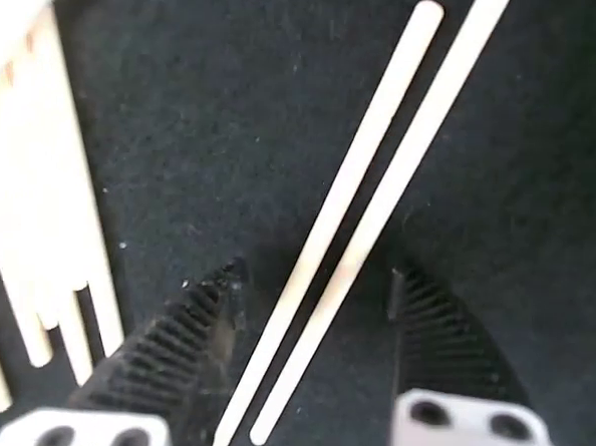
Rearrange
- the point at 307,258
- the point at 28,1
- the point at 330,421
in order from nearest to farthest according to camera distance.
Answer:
the point at 28,1, the point at 307,258, the point at 330,421

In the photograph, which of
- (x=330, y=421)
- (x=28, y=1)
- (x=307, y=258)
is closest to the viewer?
(x=28, y=1)

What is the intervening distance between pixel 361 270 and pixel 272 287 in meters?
0.03

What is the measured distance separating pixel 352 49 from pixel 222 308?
6.6 centimetres

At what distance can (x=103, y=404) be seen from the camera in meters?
0.08

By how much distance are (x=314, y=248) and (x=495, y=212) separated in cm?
4.8

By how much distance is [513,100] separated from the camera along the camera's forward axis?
0.10m

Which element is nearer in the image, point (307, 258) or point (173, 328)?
point (173, 328)

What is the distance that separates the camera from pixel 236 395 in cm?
15.2

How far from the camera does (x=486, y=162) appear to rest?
113 millimetres

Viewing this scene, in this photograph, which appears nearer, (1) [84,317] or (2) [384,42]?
(2) [384,42]

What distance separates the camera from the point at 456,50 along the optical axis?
3.92 inches

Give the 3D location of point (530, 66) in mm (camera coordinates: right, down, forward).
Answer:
(51, -35, 101)

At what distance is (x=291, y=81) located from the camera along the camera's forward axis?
103mm

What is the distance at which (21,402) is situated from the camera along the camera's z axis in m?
0.15

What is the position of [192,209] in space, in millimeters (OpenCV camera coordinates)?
(-28, -3, 120)

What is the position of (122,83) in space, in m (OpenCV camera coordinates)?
(-0.040, -0.032, 0.104)

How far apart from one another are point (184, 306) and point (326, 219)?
0.04 metres

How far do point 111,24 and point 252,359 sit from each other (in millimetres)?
101

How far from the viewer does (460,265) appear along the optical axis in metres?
0.13

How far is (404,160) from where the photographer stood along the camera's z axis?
11.2 cm

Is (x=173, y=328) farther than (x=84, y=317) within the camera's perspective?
No
